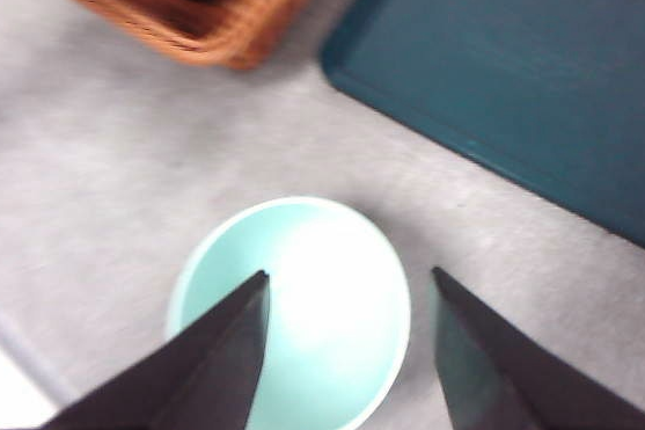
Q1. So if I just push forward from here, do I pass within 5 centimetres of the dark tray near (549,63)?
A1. No

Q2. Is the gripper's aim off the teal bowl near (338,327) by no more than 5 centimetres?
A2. No

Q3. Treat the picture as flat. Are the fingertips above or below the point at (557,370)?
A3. Above

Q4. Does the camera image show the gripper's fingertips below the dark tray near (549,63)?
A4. Yes

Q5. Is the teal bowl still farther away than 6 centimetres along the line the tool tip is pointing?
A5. Yes

